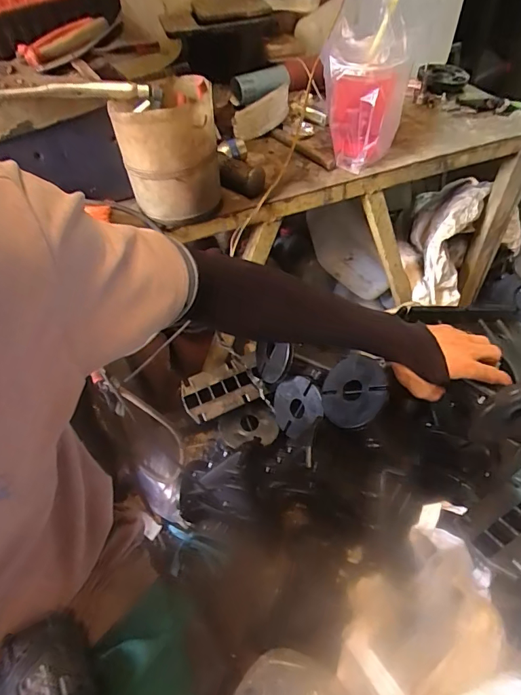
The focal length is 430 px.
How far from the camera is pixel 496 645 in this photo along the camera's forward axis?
666 mm

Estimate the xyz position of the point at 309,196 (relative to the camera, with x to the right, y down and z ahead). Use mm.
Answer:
(77, -239, 690)

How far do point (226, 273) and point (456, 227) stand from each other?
619 mm

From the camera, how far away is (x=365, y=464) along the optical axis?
68.0 cm

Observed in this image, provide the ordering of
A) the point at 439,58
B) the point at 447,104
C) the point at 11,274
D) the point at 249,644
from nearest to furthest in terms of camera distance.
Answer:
1. the point at 11,274
2. the point at 249,644
3. the point at 447,104
4. the point at 439,58

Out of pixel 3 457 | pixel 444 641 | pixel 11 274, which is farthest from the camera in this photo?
pixel 444 641

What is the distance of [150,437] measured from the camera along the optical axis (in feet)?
2.846

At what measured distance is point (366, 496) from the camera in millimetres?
672

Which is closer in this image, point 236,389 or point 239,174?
point 239,174

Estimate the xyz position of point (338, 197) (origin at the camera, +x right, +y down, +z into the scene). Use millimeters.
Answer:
(126, -244, 707)

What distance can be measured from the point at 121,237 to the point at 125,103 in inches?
13.24

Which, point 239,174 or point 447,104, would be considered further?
point 447,104

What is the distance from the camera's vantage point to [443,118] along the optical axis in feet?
2.742

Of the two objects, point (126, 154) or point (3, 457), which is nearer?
point (3, 457)

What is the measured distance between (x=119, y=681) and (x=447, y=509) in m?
0.553

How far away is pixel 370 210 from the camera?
761 mm

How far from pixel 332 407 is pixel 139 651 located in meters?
0.497

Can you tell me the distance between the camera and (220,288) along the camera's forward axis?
0.472m

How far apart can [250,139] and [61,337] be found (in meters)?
0.671

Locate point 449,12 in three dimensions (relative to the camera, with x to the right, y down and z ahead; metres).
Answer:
(0.388, -0.688, 0.894)

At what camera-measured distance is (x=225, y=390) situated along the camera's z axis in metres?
0.832

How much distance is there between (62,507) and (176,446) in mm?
496

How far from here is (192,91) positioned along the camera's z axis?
0.584 metres
